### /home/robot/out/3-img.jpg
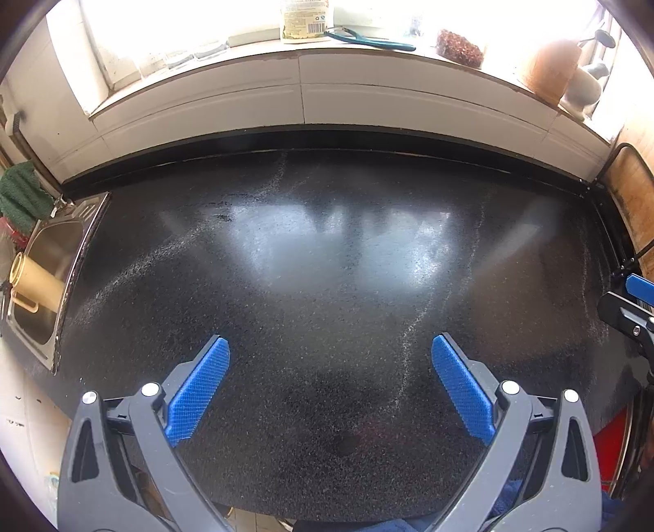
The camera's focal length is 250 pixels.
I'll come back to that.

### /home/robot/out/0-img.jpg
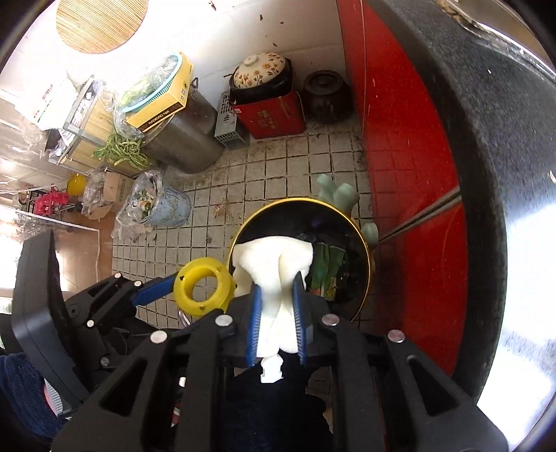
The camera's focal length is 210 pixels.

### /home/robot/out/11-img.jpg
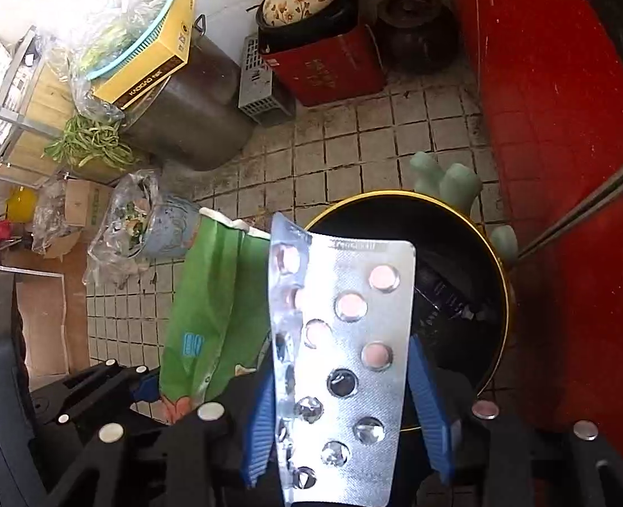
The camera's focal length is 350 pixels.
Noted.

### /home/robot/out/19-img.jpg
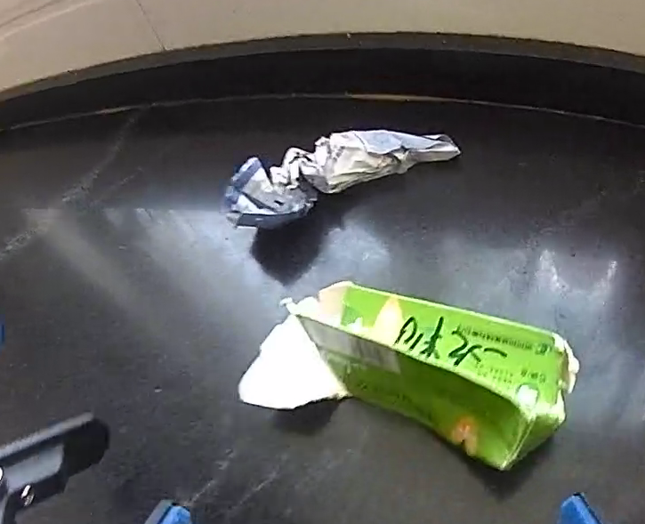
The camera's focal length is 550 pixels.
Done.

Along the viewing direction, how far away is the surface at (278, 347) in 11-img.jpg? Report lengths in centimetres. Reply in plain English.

10.7 cm from the camera.

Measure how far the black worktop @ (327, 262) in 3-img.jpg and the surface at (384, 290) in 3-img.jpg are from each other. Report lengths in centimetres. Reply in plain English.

That's roughly 7.3 cm.

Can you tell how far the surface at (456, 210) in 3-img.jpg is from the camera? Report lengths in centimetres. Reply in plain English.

Roughly 32.8 cm from the viewpoint.

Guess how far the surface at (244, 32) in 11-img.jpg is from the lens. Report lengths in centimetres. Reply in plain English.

Estimated at 94.2 cm.

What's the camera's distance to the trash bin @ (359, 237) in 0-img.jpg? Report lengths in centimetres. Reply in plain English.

It's roughly 32.6 cm from the lens.

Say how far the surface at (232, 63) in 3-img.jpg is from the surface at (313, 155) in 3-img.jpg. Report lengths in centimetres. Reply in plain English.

The distance is about 20.4 cm.

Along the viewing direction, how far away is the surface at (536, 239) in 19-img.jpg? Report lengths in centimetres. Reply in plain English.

Roughly 26.0 cm.

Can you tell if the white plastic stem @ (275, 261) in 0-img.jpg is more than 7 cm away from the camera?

yes

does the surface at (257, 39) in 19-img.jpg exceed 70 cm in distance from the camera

no

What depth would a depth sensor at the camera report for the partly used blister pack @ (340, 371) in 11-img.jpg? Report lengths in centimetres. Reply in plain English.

11.9 cm.

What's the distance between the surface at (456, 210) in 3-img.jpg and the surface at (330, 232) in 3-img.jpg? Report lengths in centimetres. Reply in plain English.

About 19.0 cm, straight-line.

